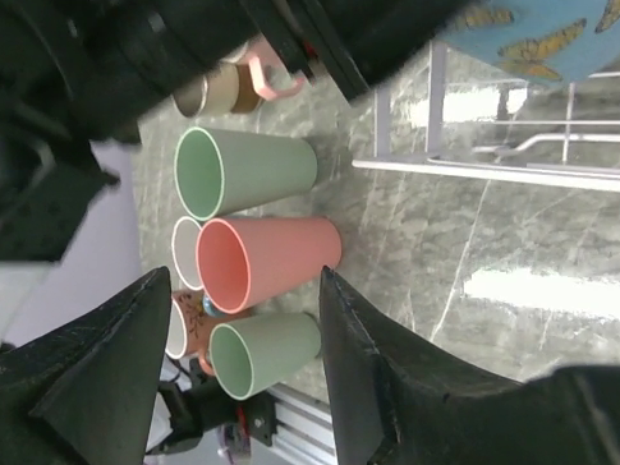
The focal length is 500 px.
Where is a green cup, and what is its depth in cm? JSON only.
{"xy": [229, 170], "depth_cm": 44.0}
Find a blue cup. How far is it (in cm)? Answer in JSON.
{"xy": [566, 17], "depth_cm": 21.9}
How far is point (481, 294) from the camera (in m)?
0.40
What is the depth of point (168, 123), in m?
0.77
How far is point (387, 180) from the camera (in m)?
0.46
